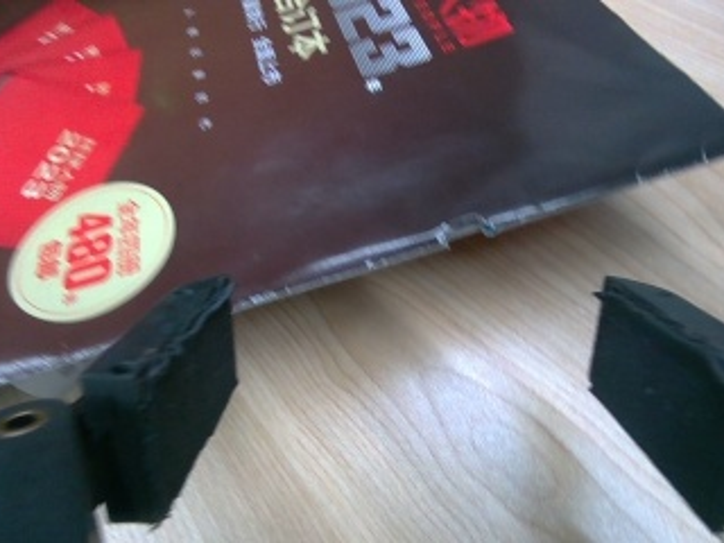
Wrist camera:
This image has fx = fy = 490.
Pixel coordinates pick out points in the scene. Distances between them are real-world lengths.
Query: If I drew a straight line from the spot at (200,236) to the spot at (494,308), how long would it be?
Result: 85 millimetres
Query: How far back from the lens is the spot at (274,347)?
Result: 149 millimetres
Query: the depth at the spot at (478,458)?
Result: 125 millimetres
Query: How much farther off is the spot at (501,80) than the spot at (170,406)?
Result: 73 millimetres
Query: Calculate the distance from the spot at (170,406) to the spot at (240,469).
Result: 73 millimetres
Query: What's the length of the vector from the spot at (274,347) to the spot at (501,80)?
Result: 103 millimetres
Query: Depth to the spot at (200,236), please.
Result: 129 millimetres
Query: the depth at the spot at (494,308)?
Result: 145 millimetres
